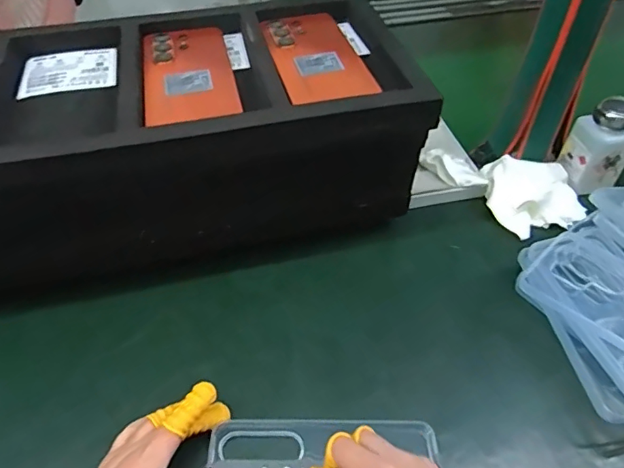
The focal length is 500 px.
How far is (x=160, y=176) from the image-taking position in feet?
1.277

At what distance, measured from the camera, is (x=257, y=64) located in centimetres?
46.9

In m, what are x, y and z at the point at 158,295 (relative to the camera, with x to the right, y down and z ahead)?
(-0.149, 0.059, 0.490)

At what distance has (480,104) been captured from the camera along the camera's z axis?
0.905 metres

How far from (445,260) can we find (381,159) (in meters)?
0.137

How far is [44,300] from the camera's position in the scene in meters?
0.484

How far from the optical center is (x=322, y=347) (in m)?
0.460

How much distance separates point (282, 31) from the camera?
1.653ft

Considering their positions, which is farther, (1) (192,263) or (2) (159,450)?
(1) (192,263)

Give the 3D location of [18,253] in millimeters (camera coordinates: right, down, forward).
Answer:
(-255, 17, 439)

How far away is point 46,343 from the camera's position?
1.505 ft

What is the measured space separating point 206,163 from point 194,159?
1.1 centimetres

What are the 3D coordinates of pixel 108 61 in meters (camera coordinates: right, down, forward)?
(-0.196, -0.166, 0.486)

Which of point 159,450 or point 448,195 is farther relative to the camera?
point 448,195

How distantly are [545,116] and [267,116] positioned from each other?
340 mm

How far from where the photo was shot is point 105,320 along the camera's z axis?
473 millimetres

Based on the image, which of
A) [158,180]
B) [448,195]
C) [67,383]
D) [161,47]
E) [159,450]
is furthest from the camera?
[448,195]

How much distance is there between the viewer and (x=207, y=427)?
38.9cm

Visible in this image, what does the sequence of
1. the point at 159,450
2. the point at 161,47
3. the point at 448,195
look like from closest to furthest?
the point at 159,450, the point at 161,47, the point at 448,195

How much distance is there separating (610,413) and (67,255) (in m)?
0.472

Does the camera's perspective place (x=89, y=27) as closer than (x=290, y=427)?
No

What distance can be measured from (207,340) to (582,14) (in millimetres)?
461

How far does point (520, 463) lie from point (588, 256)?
0.677 feet
